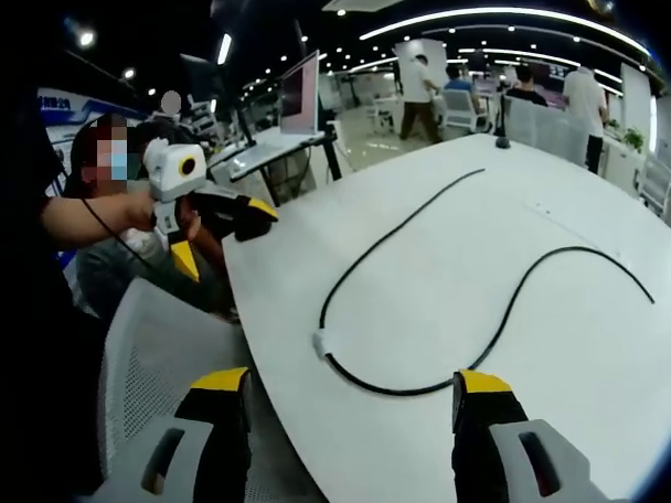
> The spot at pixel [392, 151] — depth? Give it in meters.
~3.236 meters.
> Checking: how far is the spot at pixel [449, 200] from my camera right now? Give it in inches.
~18.1 inches.
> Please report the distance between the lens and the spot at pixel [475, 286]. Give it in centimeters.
~27.8 centimeters.
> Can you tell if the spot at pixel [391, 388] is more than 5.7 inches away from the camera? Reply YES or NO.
YES.
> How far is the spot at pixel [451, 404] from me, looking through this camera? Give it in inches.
~6.8 inches.
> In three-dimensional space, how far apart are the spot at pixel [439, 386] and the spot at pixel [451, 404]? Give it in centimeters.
~2.4 centimeters.
